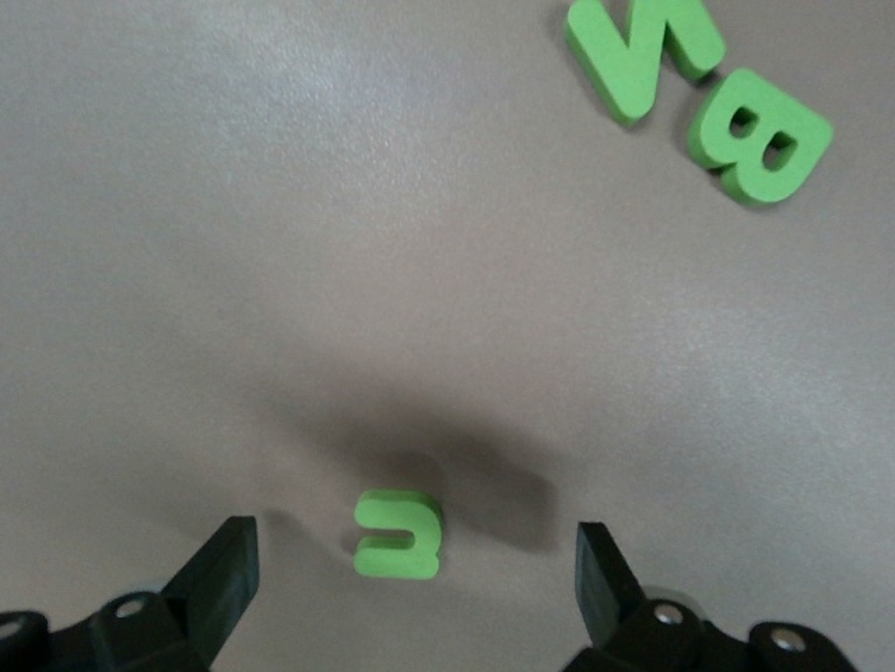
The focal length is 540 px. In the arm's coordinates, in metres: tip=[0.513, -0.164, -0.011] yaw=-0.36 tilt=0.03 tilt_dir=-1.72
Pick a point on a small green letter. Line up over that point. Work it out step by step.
Small green letter: at (425, 535)
Going straight down, the gripper lands at: (417, 547)
Offset right in the image ≈ 0.003 m
Offset up in the image ≈ 0.012 m
Image right, in the arm's axes = (cos(yaw), sin(yaw)) = (cos(-0.36), sin(-0.36)) = (0.936, -0.352)
Image up, in the arm's axes = (-sin(yaw), cos(yaw)) = (0.352, 0.936)
Move = offset right × image right + offset up × image up = 0.003 × (0.936, -0.352) + 0.012 × (0.352, 0.936) = (0.007, 0.010) m
Target = tip + move = (0.513, -0.164) + (0.007, 0.010) = (0.520, -0.154) m
Length of the move = √(0.007² + 0.010²) = 0.012 m
Lined up to begin with (within 0.02 m)? 0.012 < 0.02, so yes
